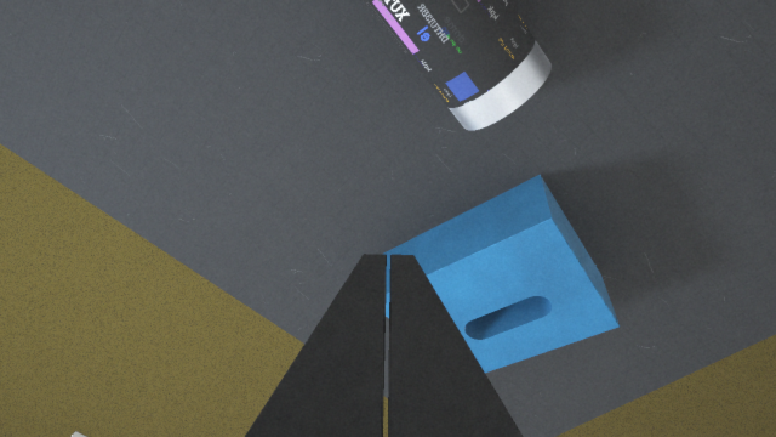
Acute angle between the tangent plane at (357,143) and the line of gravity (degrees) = 90
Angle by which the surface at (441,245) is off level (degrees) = 90
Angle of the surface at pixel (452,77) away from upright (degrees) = 65
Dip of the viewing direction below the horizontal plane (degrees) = 56
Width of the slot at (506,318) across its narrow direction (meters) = 0.018
